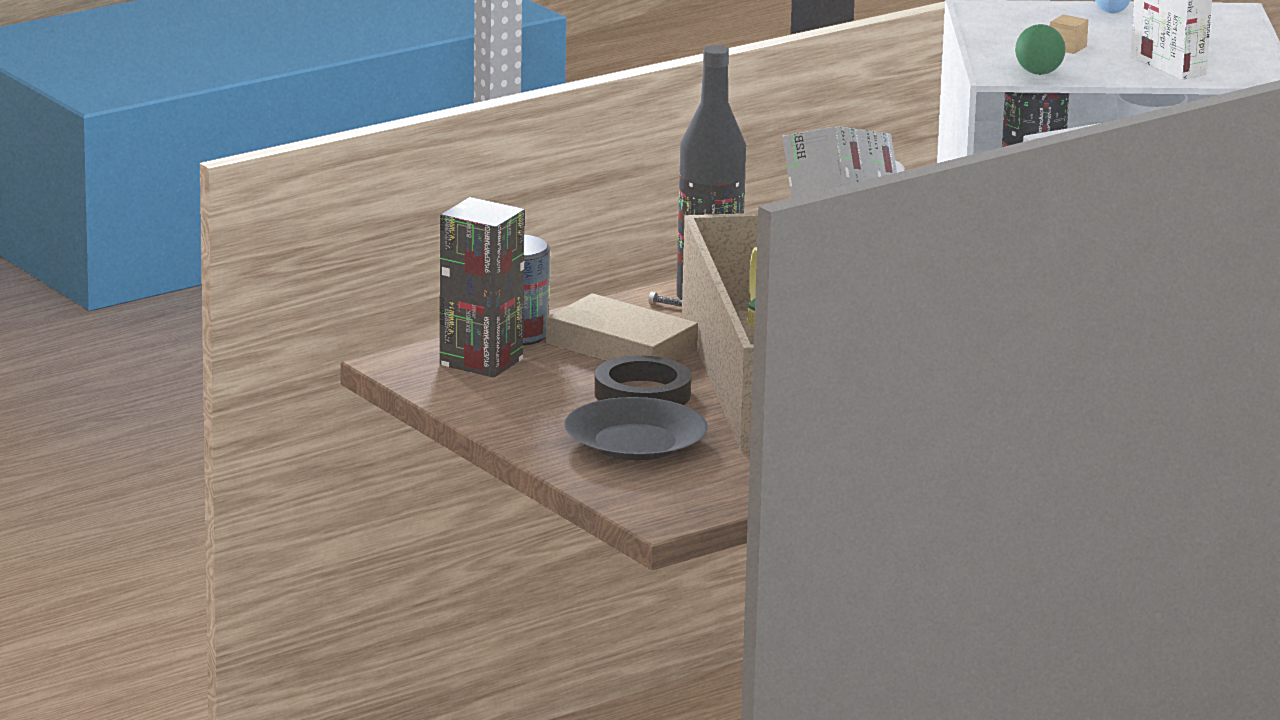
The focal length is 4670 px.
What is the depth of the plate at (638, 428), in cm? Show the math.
Physical size ≈ 15.2 cm
Edge pixels: (565, 428), (706, 428)
Apparent size = 706 - 565 = 141 px
Distance = focal length × physical size / apparent size = 4670 × 15.2 / 141 = 503.4 cm
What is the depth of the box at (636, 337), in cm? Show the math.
Physical size ≈ 16.4 cm
Edge pixels: (552, 314), (691, 352)
Apparent size = √((691 - 552)² + (352 - 314)²) = 144 px
Distance = focal length × physical size / apparent size = 4670 × 16.4 / 144 = 531.9 cm
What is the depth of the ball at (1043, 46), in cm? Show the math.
Physical size ≈ 5.6 cm
Edge pixels: (1023, 67), (1058, 31)
Apparent size = √((1058 - 1023)² + (67 - 31)²) = 50 px
Distance = focal length × physical size / apparent size = 4670 × 5.6 / 50 = 523.0 cm
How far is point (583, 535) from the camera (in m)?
5.89
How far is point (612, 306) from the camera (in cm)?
531.1
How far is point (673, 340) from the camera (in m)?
5.24
